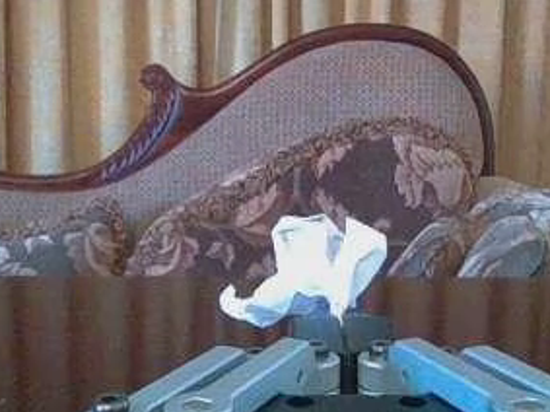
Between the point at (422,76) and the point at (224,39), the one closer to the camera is the point at (422,76).
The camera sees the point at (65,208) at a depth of 1.7 metres.
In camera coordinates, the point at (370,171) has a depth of 1.5 metres.
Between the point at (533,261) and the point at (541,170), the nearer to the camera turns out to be the point at (533,261).
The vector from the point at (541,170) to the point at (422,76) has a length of 0.9 metres.
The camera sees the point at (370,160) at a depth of 1.5 metres.
